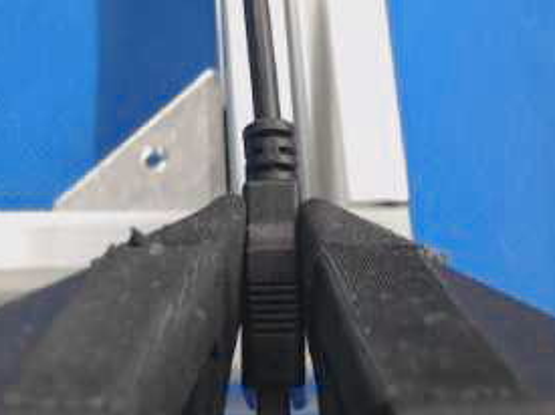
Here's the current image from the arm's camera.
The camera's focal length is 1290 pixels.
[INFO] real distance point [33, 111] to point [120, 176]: 3.7 cm.
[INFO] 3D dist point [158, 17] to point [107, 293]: 15.9 cm.
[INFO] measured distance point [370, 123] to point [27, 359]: 13.3 cm.
